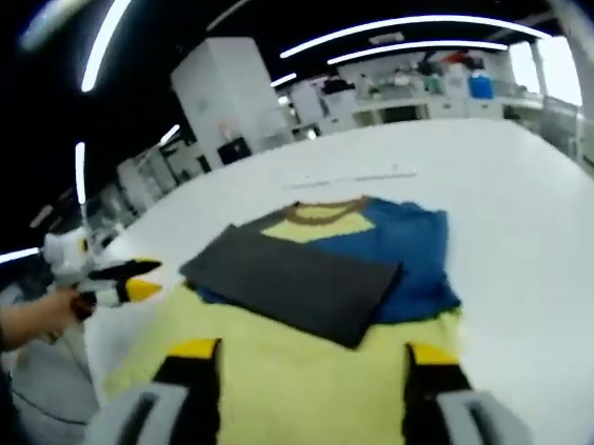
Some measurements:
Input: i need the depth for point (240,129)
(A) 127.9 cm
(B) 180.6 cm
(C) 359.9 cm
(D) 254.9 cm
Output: (D)
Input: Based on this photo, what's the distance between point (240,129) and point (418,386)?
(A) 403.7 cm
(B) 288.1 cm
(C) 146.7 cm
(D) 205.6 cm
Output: (B)
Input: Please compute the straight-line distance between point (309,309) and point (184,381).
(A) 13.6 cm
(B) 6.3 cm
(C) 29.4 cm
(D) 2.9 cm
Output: (A)
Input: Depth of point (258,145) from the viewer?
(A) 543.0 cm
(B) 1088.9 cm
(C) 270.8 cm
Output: (C)
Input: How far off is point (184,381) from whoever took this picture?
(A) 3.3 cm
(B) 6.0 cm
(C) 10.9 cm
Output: (B)
